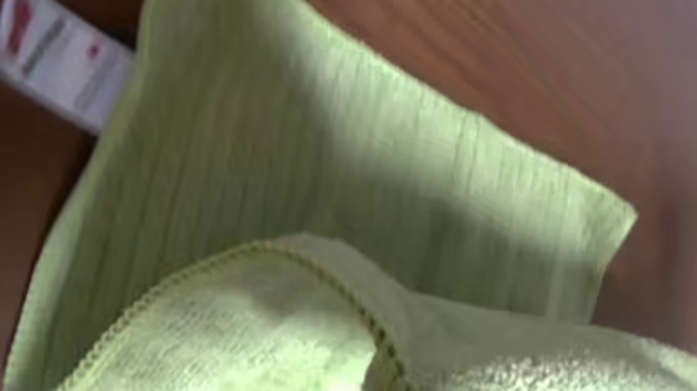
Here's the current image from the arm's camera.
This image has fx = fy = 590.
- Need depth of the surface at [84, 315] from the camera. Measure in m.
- approximately 0.159 m
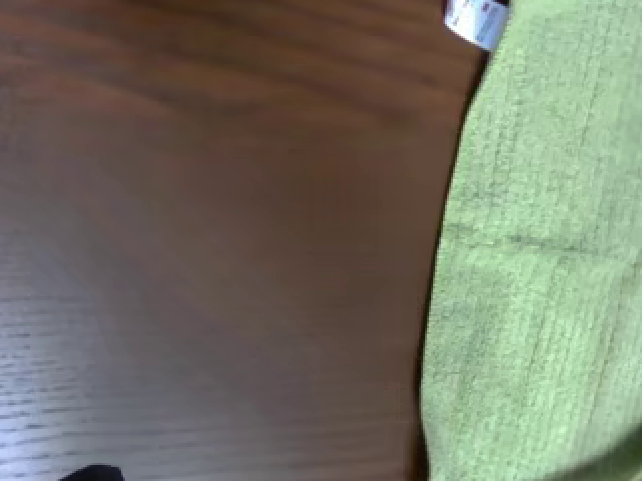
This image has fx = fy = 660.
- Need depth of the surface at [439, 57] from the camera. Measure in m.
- approximately 0.302 m
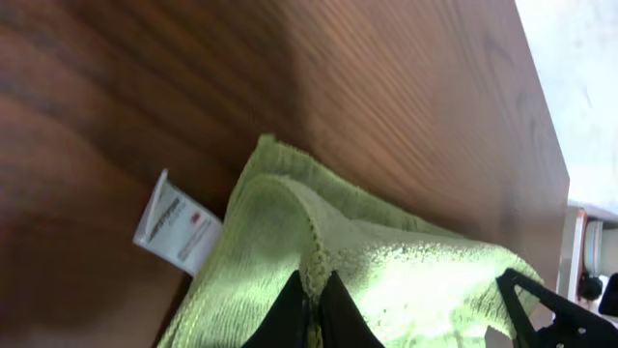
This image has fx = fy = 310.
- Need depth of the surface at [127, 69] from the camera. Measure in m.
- approximately 0.099 m
